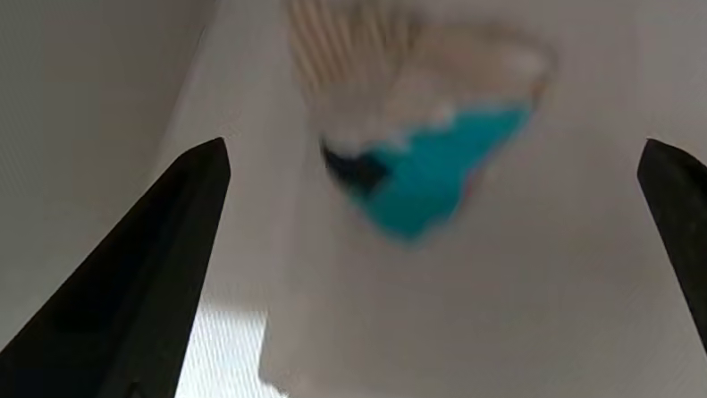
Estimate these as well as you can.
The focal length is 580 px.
Operator: Length of the straight line joining pixel (500, 92) and pixel (366, 162) in inches? Leave out the unit.
Robot: 2.2
Operator: depth of the torn scrap at (423, 121)
Answer in inches. Leave out the unit. Don't guess: give "null" if it isn't shown.
Robot: 8.4
Operator: how far apart pixel (400, 228) and pixel (452, 162)
Answer in inches. Leave out the unit.
Robot: 1.2
